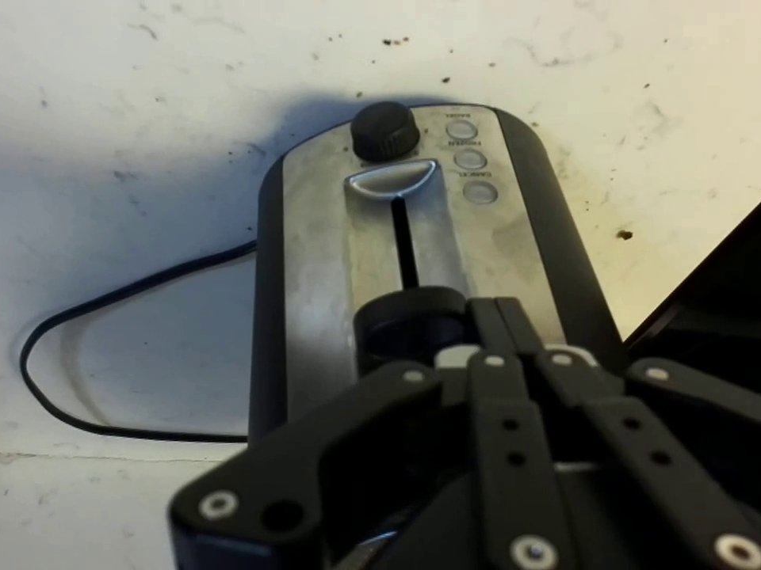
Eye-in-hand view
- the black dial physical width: 2.7 centimeters
